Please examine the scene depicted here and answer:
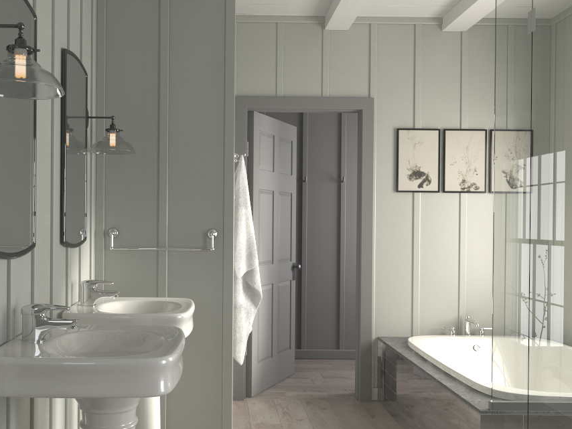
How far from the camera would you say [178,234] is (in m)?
3.22

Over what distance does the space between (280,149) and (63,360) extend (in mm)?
3370

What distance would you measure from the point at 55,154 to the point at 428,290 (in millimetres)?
2989

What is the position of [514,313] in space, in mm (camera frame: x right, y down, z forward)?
(930, 407, 2531)

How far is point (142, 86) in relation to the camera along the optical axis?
3.20m

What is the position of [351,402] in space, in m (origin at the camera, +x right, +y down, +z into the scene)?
(0.47, 1.35, 4.29)

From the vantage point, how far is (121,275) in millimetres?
3177

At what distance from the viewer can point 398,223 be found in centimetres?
441

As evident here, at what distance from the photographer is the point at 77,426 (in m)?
2.75

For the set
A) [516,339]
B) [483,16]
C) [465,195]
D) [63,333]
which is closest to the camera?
[63,333]

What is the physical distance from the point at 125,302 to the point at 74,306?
1.02 feet

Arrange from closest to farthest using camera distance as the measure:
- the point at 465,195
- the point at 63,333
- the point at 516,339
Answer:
the point at 63,333
the point at 516,339
the point at 465,195

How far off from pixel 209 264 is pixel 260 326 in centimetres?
137

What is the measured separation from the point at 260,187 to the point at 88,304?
2.04m

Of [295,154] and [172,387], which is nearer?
[172,387]

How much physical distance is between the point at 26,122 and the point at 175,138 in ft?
4.31

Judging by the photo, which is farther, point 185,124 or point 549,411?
point 185,124

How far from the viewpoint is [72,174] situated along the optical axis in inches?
101

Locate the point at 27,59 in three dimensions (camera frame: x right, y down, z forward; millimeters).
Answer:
(-682, -413, 1514)

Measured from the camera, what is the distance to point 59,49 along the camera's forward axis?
2412 millimetres

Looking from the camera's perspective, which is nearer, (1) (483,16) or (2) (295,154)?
(1) (483,16)

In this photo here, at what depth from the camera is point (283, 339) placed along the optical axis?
484 centimetres

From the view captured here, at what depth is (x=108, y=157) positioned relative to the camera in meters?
3.18
